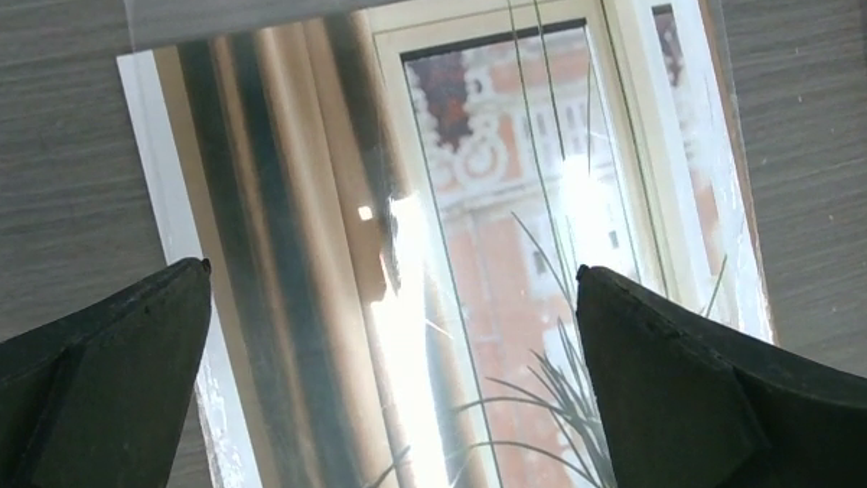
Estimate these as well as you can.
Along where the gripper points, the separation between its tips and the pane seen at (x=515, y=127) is 14.9cm.
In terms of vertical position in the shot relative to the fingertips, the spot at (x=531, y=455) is further down.
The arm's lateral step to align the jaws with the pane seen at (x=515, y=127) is 6.0cm to the right.
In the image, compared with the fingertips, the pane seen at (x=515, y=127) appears higher.
